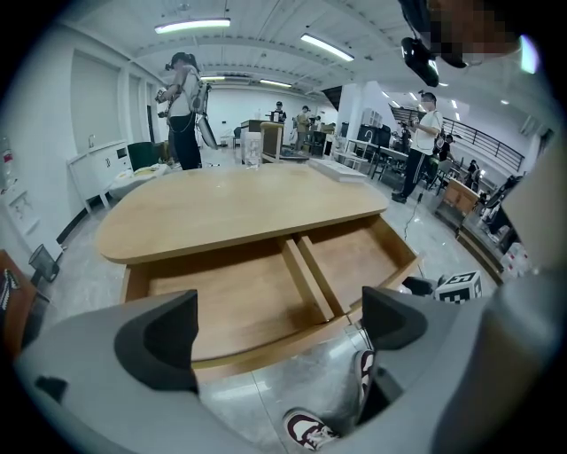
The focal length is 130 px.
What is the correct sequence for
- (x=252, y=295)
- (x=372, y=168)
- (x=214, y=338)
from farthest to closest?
1. (x=372, y=168)
2. (x=252, y=295)
3. (x=214, y=338)

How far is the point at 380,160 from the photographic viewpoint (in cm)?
282.4

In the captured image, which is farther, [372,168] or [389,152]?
[372,168]

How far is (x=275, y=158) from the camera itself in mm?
1065

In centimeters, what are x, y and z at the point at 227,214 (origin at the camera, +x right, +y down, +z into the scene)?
(-11.0, -2.2, 25.6)

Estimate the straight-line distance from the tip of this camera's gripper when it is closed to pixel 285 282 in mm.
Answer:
175

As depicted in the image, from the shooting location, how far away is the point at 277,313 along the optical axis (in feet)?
0.730

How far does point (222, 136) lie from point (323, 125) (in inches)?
156.07

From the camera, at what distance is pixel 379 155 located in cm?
246.3

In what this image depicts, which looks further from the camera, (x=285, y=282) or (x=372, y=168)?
(x=372, y=168)

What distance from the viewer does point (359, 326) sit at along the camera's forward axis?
45.7 cm

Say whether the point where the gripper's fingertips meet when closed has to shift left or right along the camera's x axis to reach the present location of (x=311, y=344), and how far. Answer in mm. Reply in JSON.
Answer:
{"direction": "right", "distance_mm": 30}

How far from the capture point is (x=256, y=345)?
0.176 meters

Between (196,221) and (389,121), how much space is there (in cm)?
742.7

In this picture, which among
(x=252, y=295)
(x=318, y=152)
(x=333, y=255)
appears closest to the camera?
(x=252, y=295)

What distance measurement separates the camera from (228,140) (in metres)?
4.665

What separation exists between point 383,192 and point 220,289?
2.761 meters

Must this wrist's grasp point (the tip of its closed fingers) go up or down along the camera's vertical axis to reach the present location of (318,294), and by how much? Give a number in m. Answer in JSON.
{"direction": "down", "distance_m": 0.059}

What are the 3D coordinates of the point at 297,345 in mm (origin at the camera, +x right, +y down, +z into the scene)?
(19, 156, 139)

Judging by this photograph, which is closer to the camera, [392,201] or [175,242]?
[175,242]

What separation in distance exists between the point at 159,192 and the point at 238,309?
0.398 meters

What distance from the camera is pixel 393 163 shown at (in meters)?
2.615

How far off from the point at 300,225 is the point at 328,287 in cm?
12.3

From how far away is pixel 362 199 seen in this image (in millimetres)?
402

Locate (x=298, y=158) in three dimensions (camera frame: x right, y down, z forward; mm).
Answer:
(141, -606, 1129)

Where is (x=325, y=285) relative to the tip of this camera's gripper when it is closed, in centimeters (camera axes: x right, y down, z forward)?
(6.9, 5.4, 11.3)

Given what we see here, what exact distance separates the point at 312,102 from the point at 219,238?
702.7 cm
